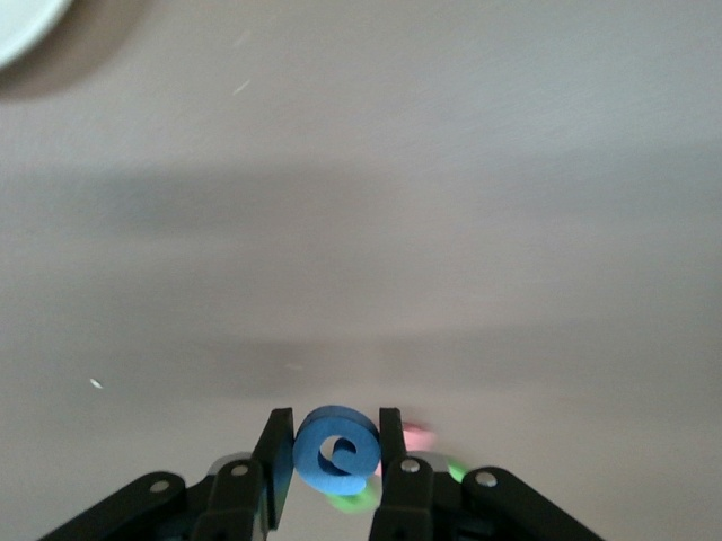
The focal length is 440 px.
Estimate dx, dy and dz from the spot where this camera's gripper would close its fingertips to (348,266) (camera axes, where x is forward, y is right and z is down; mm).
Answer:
(67, 3, -63)

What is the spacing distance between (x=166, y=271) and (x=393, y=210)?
124mm

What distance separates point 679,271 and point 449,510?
204mm

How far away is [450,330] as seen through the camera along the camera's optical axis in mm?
240

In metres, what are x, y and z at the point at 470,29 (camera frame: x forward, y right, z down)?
(0.202, 0.050, -0.113)

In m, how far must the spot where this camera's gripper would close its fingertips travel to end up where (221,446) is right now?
0.129

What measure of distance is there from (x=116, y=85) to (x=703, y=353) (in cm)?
34.1

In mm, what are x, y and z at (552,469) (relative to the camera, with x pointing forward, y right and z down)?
(263, 115, 120)

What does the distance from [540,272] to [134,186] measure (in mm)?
216

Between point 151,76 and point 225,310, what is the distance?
0.400 ft

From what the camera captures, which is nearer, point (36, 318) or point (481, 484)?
point (481, 484)

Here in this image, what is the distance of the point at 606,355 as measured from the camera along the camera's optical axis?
0.244 meters

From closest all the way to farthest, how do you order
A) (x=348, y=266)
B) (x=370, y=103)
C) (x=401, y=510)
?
(x=401, y=510) → (x=370, y=103) → (x=348, y=266)

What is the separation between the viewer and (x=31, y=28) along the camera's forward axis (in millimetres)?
182

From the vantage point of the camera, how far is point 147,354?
24.5 centimetres

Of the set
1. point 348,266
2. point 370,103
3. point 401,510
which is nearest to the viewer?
point 401,510

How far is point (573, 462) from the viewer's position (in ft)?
0.860

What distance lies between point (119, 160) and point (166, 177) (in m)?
0.025

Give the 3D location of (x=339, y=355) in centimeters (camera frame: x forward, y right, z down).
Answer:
(24.4, -1.4, 4.7)

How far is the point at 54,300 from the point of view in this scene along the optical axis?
9.30 inches

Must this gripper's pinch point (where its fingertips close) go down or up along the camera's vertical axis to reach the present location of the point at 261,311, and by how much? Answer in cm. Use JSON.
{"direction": "up", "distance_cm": 3.8}

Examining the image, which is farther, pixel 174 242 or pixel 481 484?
pixel 174 242

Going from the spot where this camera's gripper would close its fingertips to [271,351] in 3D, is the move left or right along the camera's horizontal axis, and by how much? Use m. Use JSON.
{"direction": "left", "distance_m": 0.041}

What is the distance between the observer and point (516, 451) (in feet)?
0.853

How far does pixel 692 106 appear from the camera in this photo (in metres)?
0.211

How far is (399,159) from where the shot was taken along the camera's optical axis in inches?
8.54
